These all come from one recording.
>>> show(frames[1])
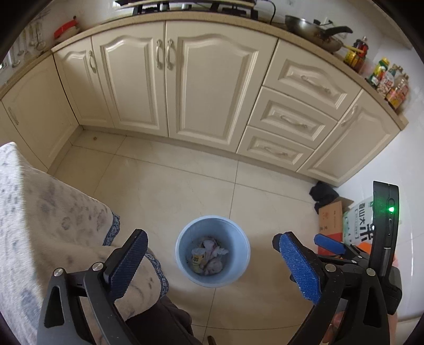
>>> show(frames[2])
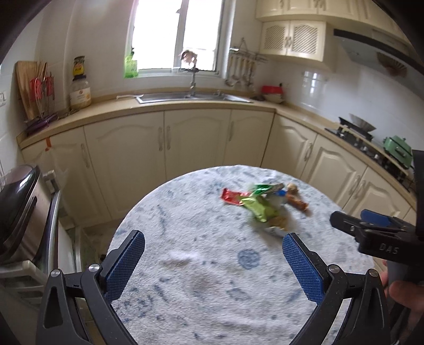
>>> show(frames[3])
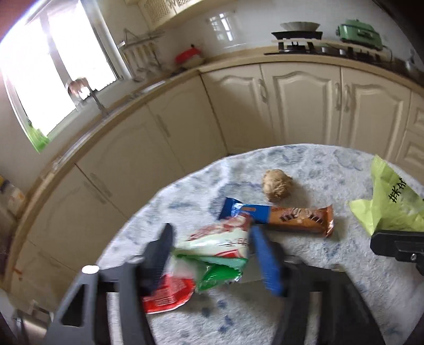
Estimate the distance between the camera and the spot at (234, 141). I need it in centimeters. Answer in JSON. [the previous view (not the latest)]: {"result_cm": 119.9}
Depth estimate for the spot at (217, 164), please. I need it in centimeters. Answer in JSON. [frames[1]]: {"result_cm": 100.8}
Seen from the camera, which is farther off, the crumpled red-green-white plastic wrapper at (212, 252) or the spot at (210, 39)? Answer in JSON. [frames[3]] {"result": "spot at (210, 39)"}
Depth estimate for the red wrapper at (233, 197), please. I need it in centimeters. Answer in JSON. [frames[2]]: {"result_cm": 41.8}
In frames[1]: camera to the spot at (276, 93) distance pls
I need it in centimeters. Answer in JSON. {"result_cm": 52.4}
